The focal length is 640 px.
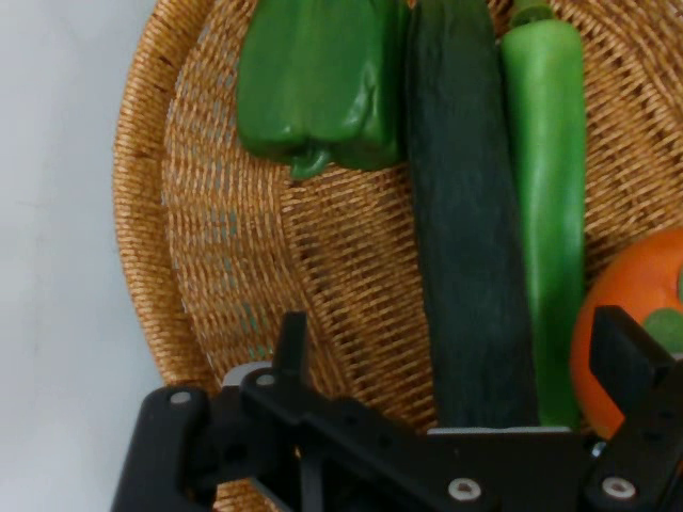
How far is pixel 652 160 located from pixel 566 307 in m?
0.073

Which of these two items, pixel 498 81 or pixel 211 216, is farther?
pixel 211 216

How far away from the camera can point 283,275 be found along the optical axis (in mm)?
298

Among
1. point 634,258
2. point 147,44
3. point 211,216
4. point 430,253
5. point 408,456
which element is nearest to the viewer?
point 408,456

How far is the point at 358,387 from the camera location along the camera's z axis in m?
0.286

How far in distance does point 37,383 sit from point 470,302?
0.242 metres

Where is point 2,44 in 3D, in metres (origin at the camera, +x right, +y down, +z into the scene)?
(-0.193, -0.120, 0.369)

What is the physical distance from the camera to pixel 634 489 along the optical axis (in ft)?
0.303

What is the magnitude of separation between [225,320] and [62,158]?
148mm

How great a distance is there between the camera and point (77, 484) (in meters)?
0.329

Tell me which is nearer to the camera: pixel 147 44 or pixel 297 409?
pixel 297 409

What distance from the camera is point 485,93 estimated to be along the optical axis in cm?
23.7

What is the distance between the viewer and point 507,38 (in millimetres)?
254

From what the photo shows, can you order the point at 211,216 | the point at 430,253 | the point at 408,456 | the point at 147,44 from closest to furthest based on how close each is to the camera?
the point at 408,456
the point at 430,253
the point at 147,44
the point at 211,216

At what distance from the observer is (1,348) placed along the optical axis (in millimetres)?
350

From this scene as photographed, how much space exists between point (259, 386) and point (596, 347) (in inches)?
3.90

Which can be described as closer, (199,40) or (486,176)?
(486,176)

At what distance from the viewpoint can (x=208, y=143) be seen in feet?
0.951

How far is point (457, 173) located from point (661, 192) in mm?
88

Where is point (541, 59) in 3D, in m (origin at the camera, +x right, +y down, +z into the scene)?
(0.075, -0.074, 0.244)

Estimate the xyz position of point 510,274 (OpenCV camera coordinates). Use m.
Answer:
(0.058, 0.007, 0.223)

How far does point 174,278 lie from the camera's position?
26.5 cm

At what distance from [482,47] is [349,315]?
0.126 m
